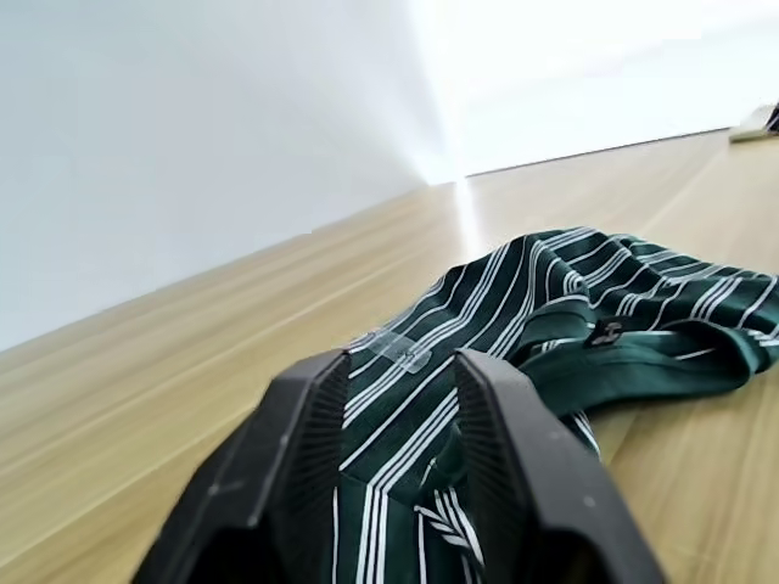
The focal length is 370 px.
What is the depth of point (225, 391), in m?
0.292
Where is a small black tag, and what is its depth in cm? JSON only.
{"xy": [610, 329], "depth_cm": 20.1}
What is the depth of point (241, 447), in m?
0.062
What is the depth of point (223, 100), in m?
0.631
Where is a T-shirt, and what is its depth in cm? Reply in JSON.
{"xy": [523, 304], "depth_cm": 26.4}
